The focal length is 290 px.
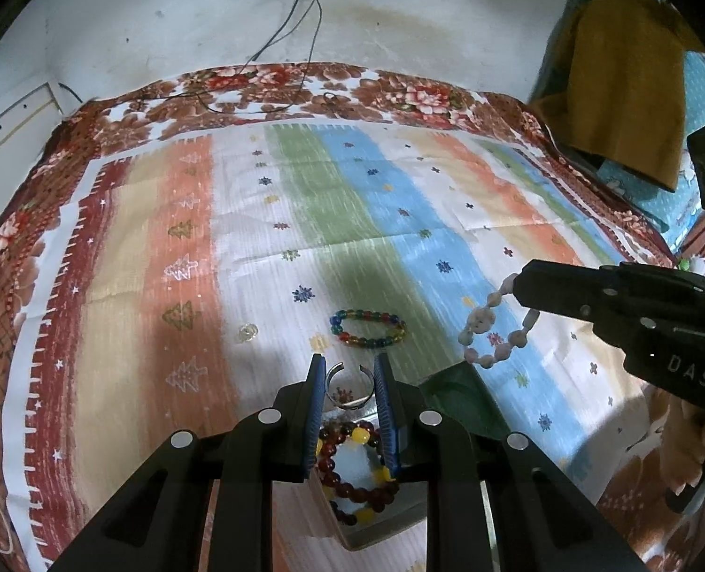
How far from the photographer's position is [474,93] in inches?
35.69

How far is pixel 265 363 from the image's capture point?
247 millimetres

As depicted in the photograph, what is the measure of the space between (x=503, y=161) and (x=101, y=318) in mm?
963

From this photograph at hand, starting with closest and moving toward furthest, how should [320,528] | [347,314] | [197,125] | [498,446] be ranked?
[498,446], [320,528], [347,314], [197,125]

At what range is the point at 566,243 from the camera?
500mm

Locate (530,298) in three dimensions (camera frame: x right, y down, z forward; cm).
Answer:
(8.4, 0.5, 11.8)

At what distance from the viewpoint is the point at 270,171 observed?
0.448 m

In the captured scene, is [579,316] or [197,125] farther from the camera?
[197,125]

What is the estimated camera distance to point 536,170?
77.3 centimetres

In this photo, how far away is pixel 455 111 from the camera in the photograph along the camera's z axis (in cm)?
86.4

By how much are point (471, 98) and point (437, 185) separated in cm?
73.2

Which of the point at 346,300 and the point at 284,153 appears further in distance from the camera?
the point at 284,153

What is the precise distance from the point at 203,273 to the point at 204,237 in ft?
0.207

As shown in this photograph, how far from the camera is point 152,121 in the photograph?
1.736 ft

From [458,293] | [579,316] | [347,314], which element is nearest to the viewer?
[579,316]

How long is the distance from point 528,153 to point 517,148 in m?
0.053

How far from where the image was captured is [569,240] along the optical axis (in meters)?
0.512

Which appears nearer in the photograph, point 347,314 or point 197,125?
point 347,314

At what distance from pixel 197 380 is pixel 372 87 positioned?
3.162 ft

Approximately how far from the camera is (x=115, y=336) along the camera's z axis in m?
0.225

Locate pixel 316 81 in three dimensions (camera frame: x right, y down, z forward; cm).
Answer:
(-11.3, -66.6, 76.5)

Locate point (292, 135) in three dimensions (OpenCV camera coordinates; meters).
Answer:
(-0.126, -0.319, 0.544)

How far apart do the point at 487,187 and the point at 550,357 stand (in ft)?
1.319
